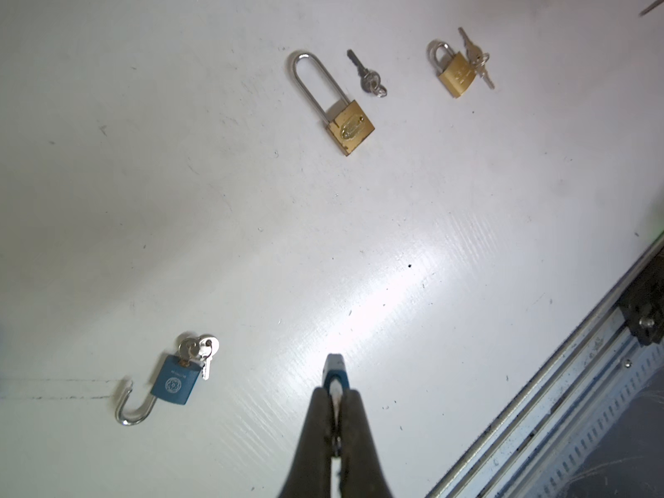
What's the depth to the white bench at column 242, row 237?
1: 10.7 centimetres
2: 5.5 centimetres
3: 20.6 centimetres
-> 3
Find the real distance, not the image one, between the squat brass padlock at column 455, row 75 and the long shackle at column 350, row 127.
1: 10.5 centimetres
2: 4.8 centimetres
-> 1
Report the point-to-point distance between pixel column 280, row 291 and the loose key at column 365, row 78.
1: 36.5 centimetres
2: 16.9 centimetres
3: 78.7 centimetres
-> 2
Find out if the loose key at column 365, row 78 is farther than 12 centimetres from the camera
1: No
2: Yes
-> 2
Estimate how far from the lens the small blue padlock at column 175, row 385 is.
1: 13.4 centimetres
2: 19.3 centimetres
3: 27.9 centimetres
-> 2
Compared with the squat brass padlock at column 455, row 75, is pixel column 163, row 345 closer to the camera?
1: Yes
2: No
-> 1
how far away is the long shackle at column 350, row 127 from the camera in this shot
1: 3.7 centimetres
2: 6.6 centimetres
3: 11.7 centimetres
4: 20.7 centimetres
-> 4
Find out if pixel column 17, row 29 is farther than 30 centimetres from the camera
1: No
2: Yes
-> 1
